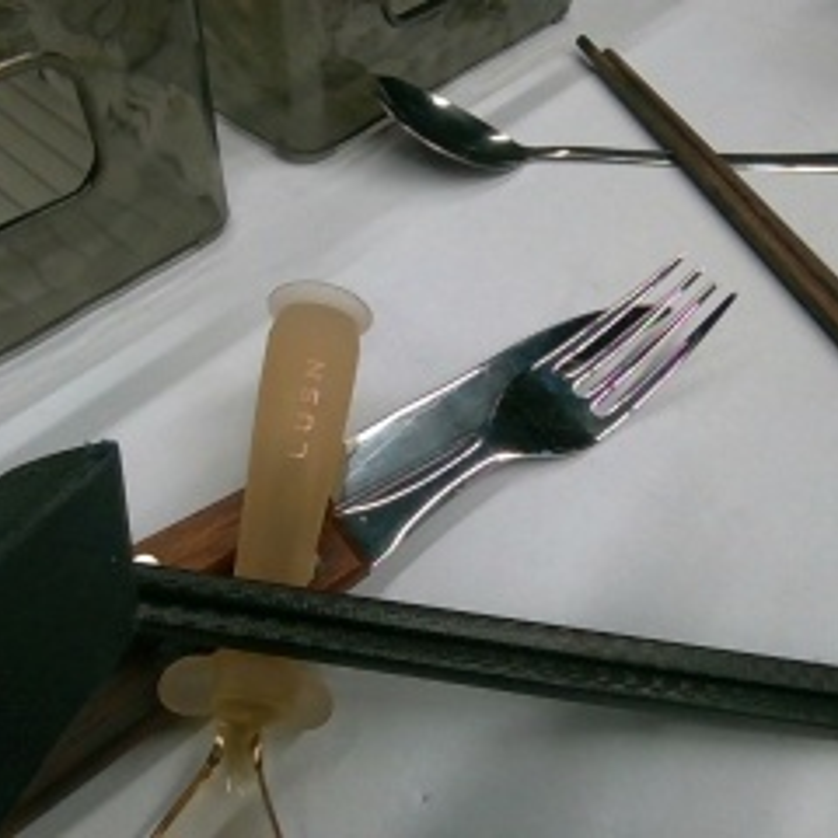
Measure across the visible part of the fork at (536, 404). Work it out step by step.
True size ≈ 2.2 cm
Edges: (517, 378), (571, 451)
Apparent size = √((571 - 517)² + (451 - 378)²) = 91 px
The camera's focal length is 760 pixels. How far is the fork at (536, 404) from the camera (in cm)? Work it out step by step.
Depth = focal length · true size / apparent size = 760 · 2.2 / 91 = 18.4 cm
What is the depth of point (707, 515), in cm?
16.6
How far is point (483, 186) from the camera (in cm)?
22.9
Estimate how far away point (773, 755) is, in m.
0.136
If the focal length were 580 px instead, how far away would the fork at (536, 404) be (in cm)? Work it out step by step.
Depth = focal length · true size / apparent size = 580 · 2.2 / 91 = 14.0 cm
